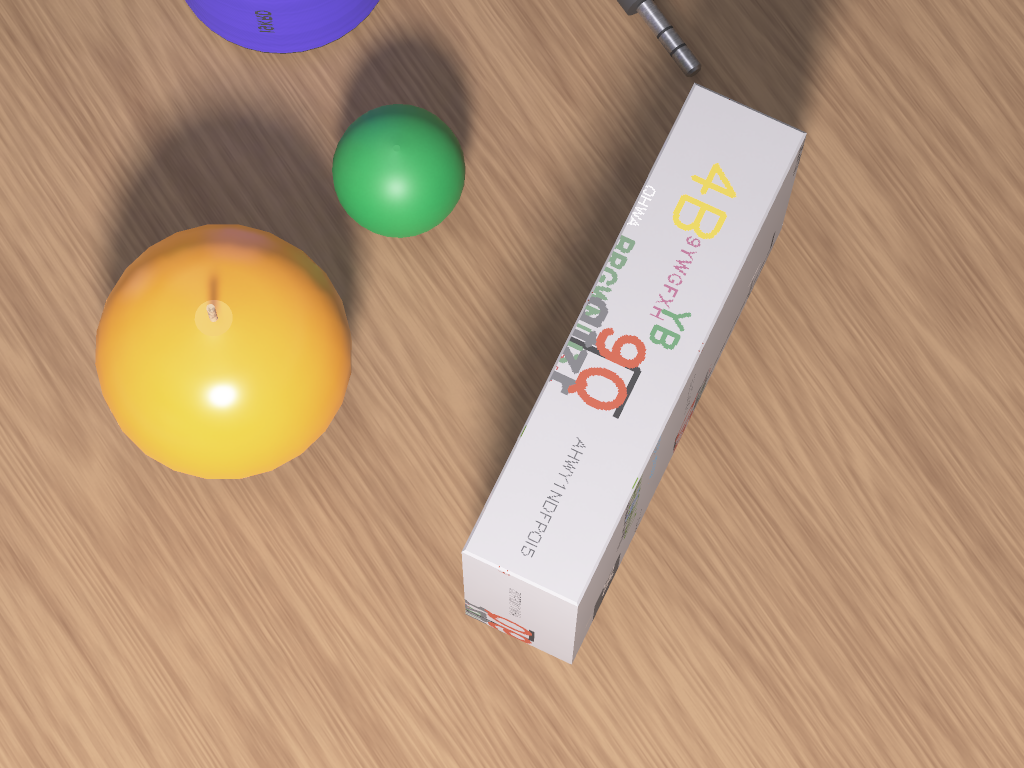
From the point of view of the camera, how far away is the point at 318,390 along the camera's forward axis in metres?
0.95

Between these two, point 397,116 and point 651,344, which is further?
point 397,116

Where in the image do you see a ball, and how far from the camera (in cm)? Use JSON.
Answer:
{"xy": [398, 170], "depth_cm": 98.1}

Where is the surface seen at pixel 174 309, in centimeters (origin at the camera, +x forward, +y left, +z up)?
(93.7, 10.1, 2.2)

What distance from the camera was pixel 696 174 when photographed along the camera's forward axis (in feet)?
3.04

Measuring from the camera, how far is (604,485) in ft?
2.96

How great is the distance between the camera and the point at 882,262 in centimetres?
101.7

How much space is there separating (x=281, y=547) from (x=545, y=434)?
12.5 cm

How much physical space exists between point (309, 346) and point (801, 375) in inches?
6.58

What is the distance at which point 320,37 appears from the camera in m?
1.02

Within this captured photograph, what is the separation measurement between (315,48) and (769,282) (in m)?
0.17

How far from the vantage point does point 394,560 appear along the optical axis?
0.99 meters

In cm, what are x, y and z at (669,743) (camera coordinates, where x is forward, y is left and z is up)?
(97.5, -4.9, -11.2)

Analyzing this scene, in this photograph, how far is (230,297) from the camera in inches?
36.91

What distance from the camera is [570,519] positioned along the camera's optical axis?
2.949 feet

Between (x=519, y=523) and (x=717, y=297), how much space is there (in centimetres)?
9.0

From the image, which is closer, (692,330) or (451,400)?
(692,330)
